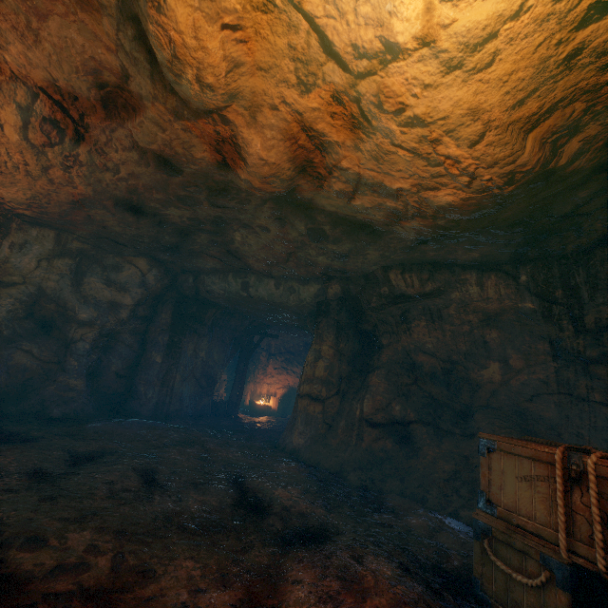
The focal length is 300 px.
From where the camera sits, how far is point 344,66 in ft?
9.41

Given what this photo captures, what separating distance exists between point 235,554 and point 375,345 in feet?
21.8

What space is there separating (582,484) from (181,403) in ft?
36.8

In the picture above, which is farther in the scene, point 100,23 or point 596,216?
point 596,216

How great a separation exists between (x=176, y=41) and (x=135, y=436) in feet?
25.6

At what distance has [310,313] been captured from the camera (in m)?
10.5

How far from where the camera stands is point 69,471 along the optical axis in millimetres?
4504

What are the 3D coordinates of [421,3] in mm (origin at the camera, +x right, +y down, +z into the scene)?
(840, -2154, 2178)

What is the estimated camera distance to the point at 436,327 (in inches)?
311

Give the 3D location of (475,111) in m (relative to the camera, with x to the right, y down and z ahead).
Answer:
(1.56, -1.75, 2.76)

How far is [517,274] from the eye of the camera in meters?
6.29

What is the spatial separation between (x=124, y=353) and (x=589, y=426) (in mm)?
12961

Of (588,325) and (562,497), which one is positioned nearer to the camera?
(562,497)

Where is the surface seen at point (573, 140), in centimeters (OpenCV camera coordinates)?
(288, -176, 326)

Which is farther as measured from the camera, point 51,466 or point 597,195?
point 51,466

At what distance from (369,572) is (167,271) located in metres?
10.2

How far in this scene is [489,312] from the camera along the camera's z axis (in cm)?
716

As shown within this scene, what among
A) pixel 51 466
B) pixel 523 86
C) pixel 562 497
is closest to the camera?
pixel 523 86

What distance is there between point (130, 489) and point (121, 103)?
5.23 meters

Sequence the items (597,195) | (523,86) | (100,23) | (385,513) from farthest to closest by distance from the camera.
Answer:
(385,513), (597,195), (100,23), (523,86)

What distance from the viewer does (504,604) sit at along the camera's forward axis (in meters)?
3.11

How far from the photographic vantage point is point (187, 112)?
366cm

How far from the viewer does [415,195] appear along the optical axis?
4.12m
